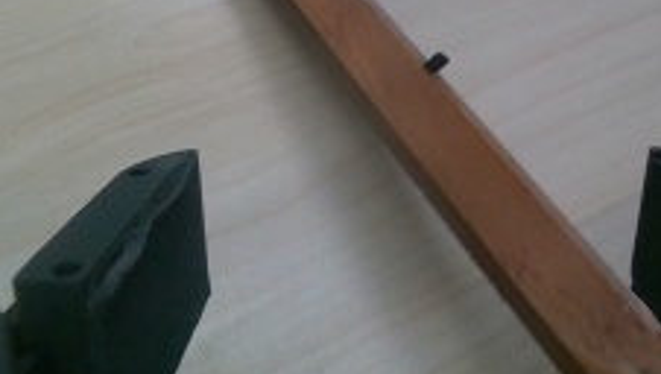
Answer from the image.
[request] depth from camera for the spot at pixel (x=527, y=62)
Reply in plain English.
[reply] 20.2 cm or so.
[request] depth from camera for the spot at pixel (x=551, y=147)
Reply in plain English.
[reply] 18.8 cm or so.
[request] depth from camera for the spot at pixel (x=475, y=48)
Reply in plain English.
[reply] 20.1 cm or so.
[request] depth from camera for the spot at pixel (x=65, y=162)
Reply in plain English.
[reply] 16.5 cm or so.
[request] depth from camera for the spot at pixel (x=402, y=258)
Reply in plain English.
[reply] 16.6 cm or so.
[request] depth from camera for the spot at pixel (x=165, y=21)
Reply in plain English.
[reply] 18.8 cm or so.
